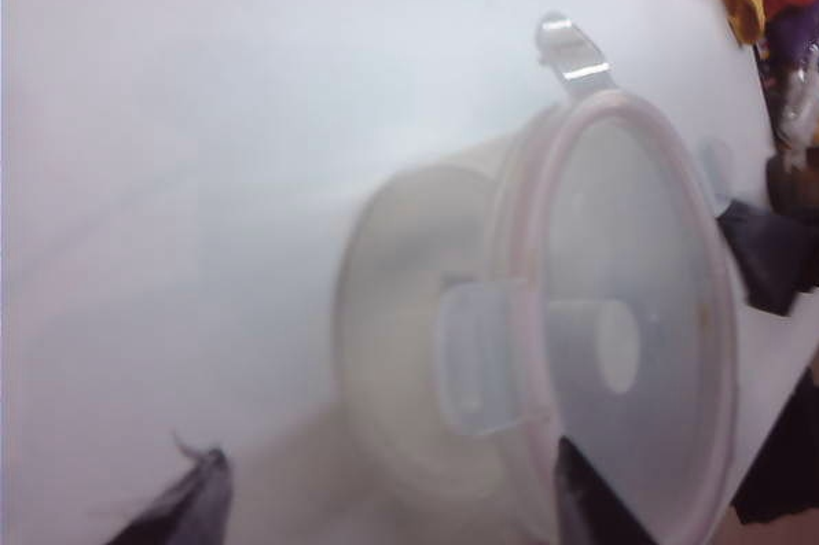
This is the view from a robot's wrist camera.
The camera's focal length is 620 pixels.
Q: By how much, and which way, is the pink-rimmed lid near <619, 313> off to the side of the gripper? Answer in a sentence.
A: The left/right displacement of the pink-rimmed lid near <619, 313> relative to the tool tip is 6.8 cm right.
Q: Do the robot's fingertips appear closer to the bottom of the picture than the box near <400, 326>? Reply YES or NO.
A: YES.
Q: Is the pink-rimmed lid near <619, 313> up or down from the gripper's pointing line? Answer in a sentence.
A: In the gripper's frame, pointing straight at the pink-rimmed lid near <619, 313> requires the gripper to move down.
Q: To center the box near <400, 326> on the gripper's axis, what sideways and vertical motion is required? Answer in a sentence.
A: To center the box near <400, 326> on the tool axis, the gripper moves 1.1 cm left and 7.0 cm down.
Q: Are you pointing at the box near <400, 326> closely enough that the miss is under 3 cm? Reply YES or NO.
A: NO
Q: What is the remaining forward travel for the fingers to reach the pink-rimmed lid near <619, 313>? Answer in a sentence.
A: The remaining forward travel before the fingers are even with the pink-rimmed lid near <619, 313> is 11.3 cm.
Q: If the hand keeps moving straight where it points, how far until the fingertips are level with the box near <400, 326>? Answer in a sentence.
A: The approach depth from the fingertips to the box near <400, 326> is about 12.0 cm.
